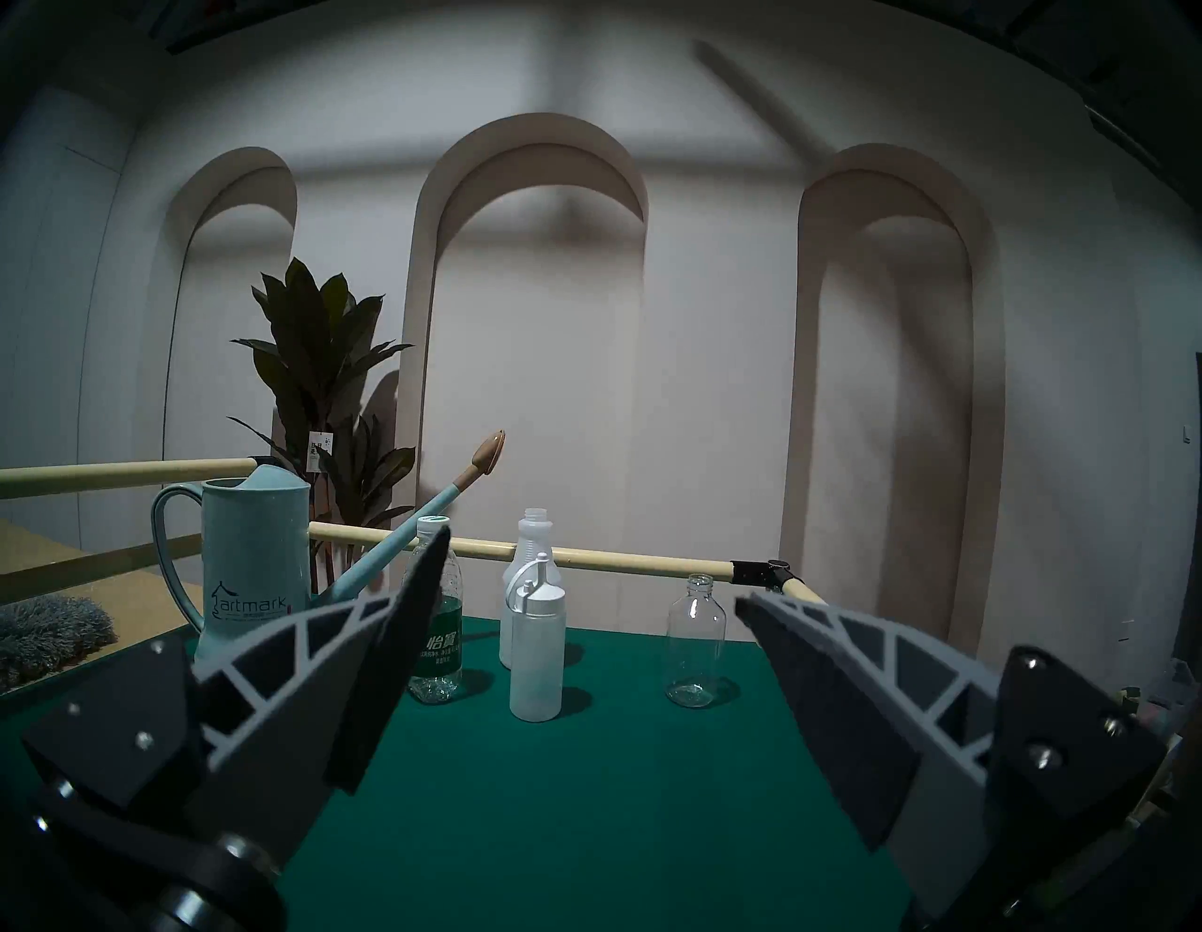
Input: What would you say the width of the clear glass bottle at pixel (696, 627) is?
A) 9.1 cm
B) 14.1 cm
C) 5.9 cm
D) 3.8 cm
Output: C
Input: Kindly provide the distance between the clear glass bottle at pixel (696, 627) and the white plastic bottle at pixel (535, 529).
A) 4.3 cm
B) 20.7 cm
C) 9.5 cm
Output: B
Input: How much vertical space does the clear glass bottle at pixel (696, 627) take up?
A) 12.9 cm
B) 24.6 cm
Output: A
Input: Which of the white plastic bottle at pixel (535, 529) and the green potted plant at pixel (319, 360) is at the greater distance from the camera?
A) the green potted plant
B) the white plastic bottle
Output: A
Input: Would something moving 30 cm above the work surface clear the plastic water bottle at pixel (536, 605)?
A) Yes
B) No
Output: A
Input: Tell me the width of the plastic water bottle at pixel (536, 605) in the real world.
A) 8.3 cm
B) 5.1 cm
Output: B
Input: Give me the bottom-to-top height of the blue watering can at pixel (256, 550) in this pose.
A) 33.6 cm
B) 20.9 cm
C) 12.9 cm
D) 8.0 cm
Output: B
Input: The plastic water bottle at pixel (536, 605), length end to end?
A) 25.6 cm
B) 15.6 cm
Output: B
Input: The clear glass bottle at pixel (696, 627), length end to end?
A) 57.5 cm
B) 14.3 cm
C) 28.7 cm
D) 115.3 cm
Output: B
